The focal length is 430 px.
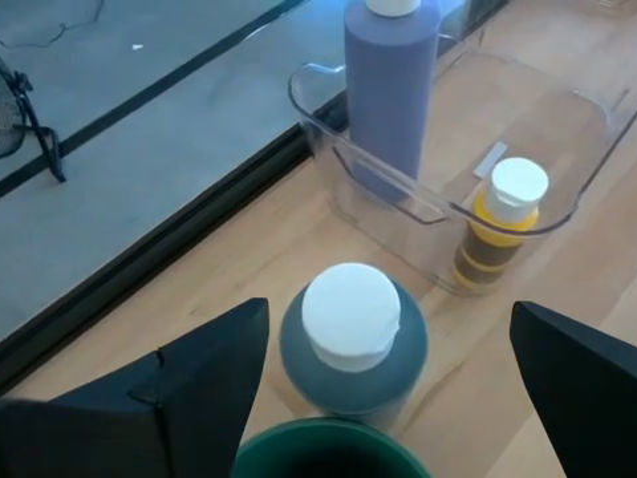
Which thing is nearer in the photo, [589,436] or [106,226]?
[589,436]

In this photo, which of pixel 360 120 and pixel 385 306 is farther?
pixel 360 120

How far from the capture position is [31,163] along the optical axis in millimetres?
1536

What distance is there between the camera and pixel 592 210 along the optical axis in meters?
0.30

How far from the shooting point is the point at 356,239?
12.31 inches

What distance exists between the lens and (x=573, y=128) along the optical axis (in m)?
0.34

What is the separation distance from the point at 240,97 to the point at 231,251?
1426 mm

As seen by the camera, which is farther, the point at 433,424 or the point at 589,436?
the point at 433,424

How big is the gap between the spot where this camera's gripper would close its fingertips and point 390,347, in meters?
0.03

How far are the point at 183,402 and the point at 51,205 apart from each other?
161.5 cm

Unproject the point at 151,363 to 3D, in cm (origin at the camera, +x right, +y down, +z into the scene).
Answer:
(-2.7, 2.0, 7.2)

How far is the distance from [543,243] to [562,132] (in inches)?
4.38

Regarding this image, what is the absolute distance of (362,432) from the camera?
0.449 ft

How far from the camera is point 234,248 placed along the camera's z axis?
1.046 feet

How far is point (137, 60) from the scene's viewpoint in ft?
5.82

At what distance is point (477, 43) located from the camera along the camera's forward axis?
15.86 inches

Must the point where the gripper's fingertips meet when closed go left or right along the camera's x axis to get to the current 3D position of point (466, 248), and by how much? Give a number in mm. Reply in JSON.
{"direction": "right", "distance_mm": 70}

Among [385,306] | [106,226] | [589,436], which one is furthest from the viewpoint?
[106,226]

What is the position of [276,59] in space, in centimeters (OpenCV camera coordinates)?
(-16.2, -70.8, 171.2)

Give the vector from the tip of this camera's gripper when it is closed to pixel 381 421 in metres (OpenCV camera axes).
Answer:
(0.004, 0.044, 0.041)

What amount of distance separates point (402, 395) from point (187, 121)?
1.60 metres

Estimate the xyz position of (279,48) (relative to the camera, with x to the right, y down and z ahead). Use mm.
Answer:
(-154, -764, 1742)

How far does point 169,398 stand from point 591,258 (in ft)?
1.01

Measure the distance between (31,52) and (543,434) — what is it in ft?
7.40

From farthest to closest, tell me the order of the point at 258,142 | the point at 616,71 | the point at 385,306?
the point at 258,142, the point at 616,71, the point at 385,306

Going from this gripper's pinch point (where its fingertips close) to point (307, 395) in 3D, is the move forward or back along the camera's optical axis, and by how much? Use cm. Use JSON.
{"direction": "forward", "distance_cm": 2.8}

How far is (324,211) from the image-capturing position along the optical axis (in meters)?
0.33
